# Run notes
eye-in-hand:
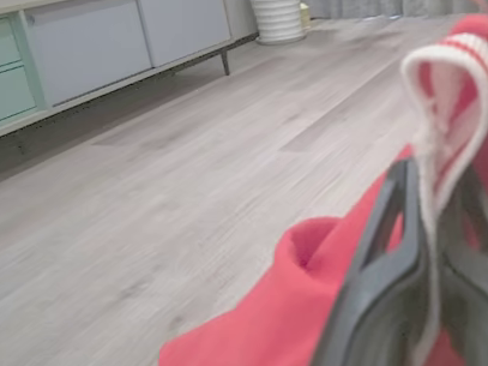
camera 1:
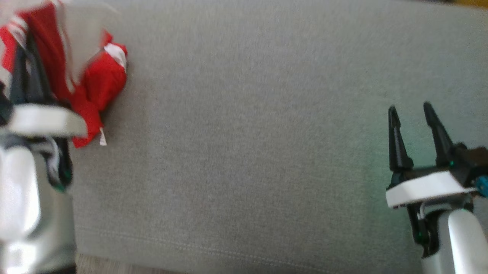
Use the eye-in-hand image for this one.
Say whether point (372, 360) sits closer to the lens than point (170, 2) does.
yes
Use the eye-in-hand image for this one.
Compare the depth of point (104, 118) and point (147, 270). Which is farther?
It would be point (104, 118).
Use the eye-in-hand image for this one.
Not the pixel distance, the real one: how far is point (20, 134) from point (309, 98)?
It's about 1.09 m.
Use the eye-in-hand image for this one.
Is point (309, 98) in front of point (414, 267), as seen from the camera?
no
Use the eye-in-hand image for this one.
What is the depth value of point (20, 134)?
2.55 m from the camera.
